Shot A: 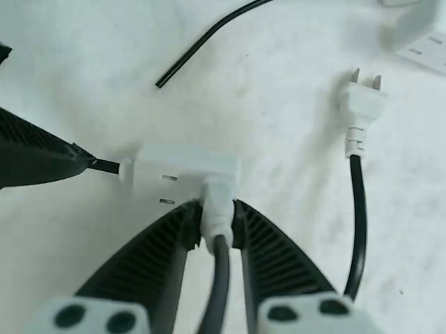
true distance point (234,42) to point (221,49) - 0.8 cm.
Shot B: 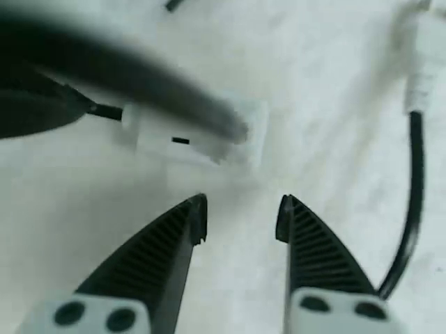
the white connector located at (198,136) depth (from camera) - 13.5 cm.
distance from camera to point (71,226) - 13.7 cm.
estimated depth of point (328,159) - 13.7 cm.
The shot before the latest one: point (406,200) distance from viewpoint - 19.6 cm.
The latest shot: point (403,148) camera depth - 13.7 cm.
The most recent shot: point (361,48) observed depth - 13.2 cm.
